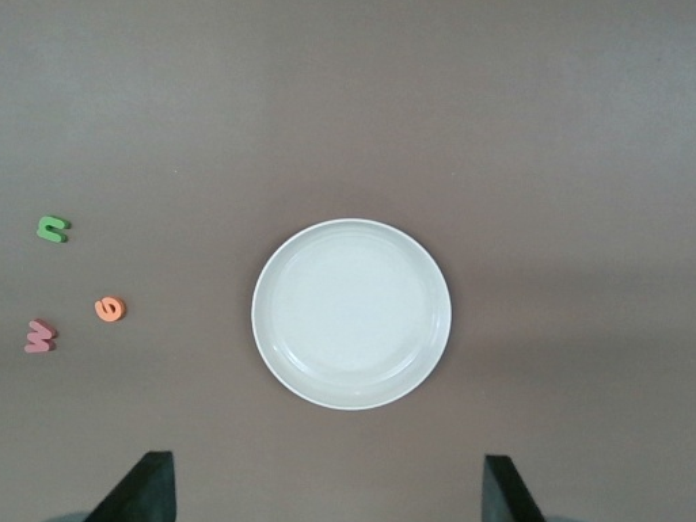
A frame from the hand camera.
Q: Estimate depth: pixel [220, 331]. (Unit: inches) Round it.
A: 22 in
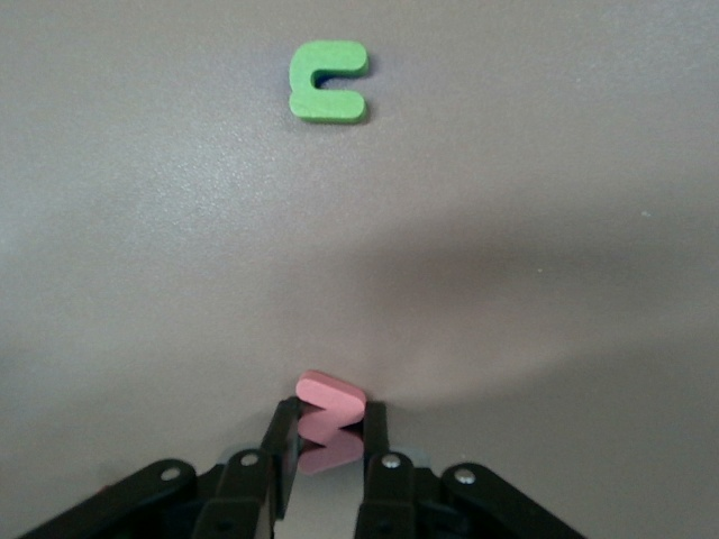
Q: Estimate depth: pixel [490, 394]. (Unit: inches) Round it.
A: 6 in
